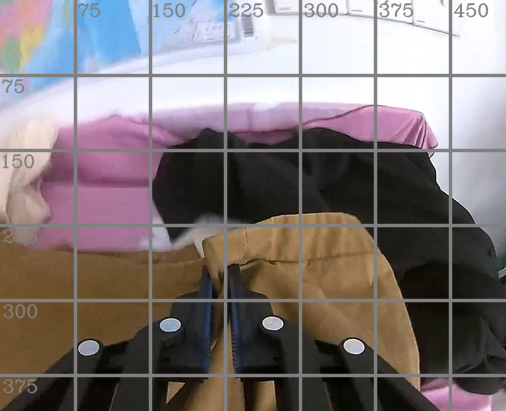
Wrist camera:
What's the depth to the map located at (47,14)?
9.4 inches.
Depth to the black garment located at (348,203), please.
9.3 inches.
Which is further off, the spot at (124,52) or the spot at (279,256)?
The spot at (124,52).
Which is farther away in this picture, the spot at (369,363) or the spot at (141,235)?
The spot at (141,235).
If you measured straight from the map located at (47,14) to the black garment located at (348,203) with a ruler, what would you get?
20.2 inches.
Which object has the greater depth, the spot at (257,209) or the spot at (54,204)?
The spot at (54,204).
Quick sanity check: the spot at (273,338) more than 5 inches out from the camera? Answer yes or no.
No.
